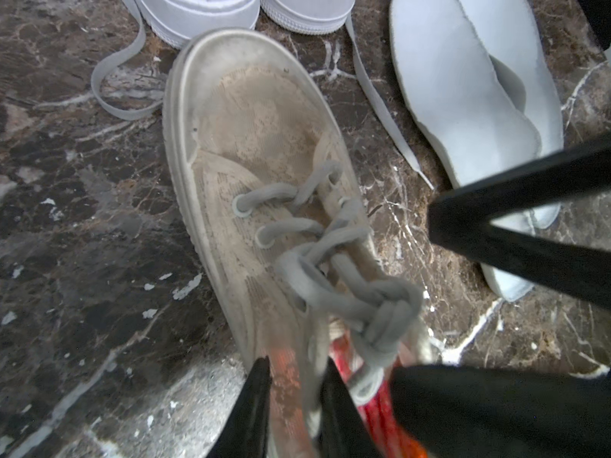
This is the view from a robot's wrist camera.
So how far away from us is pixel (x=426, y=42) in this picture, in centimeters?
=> Roughly 22.2 cm.
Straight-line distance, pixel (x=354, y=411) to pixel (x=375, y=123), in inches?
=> Roughly 7.4 in.
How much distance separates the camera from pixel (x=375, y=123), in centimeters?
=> Roughly 20.6 cm.
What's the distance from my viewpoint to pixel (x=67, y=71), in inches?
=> Roughly 5.3 in.
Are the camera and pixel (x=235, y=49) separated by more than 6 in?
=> No.
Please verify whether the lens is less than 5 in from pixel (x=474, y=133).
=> No.
